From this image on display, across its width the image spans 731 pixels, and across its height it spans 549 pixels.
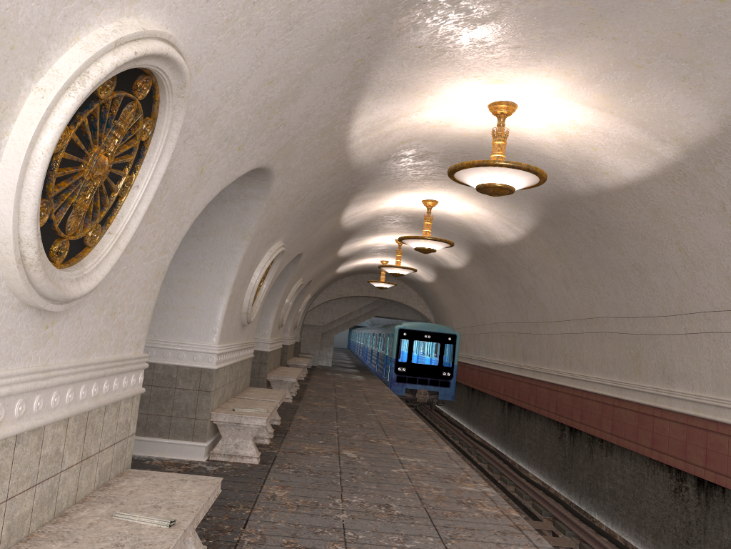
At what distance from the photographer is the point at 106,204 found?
2.86 m

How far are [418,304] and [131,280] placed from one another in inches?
881

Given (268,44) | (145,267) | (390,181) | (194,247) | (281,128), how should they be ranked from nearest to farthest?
(268,44) < (145,267) < (281,128) < (194,247) < (390,181)

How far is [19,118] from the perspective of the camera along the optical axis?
2.01 metres

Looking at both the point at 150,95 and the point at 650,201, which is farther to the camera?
the point at 650,201

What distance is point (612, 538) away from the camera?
8.89 meters

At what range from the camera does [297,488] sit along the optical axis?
599cm

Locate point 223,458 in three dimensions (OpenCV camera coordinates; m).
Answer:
(-1.54, 1.98, 6.83)

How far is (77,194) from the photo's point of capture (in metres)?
2.53

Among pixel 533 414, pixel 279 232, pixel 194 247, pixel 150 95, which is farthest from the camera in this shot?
pixel 533 414

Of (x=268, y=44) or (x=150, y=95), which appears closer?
(x=150, y=95)

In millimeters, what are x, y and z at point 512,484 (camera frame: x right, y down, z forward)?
(2776, 3965, 11981)

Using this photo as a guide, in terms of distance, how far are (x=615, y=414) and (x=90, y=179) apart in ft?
29.0

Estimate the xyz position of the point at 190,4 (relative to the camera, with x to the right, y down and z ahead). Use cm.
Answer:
(-72, -111, 261)

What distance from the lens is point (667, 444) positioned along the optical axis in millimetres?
8025

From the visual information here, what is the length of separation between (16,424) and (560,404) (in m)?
10.7

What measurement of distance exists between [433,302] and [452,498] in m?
17.7

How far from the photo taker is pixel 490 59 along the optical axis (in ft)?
17.9

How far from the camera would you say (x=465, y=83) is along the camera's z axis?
5.96 metres

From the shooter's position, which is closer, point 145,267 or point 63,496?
point 63,496

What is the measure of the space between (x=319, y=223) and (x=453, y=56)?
5.21 m

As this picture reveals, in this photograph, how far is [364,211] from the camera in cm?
1158

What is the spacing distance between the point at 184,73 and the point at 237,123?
133 cm
